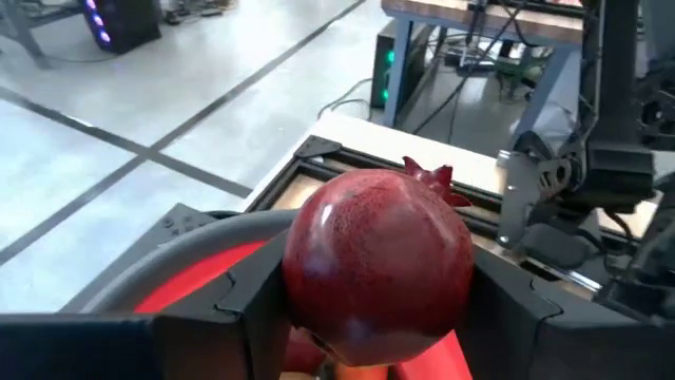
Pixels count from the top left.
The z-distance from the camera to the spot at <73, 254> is 54 in.
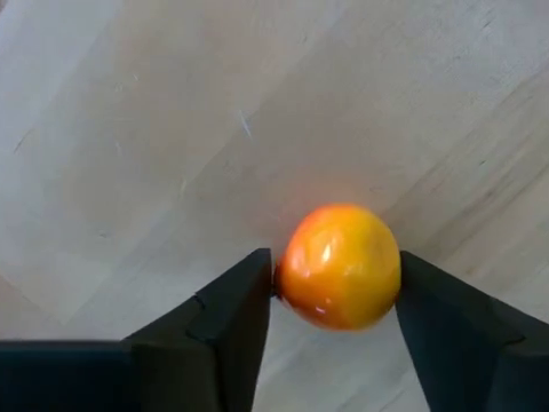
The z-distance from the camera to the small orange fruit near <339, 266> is 3 in.
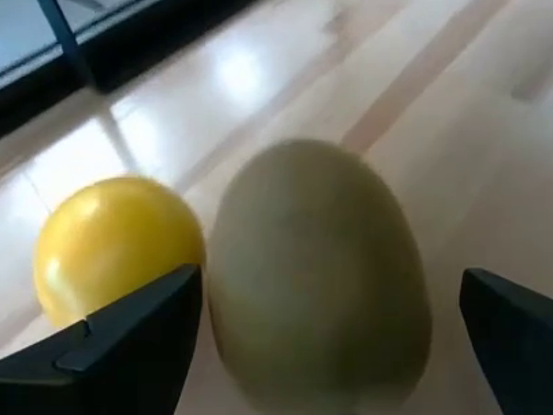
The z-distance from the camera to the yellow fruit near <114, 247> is 4 in.
